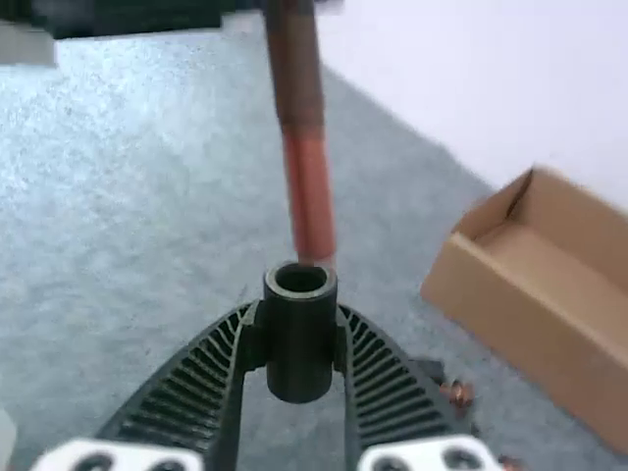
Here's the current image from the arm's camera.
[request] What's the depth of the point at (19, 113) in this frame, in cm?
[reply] Approximately 43.5 centimetres.
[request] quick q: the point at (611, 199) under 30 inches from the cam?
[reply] Yes
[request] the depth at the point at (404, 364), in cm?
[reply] That's 9.9 centimetres.
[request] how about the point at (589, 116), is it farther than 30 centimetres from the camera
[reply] Yes
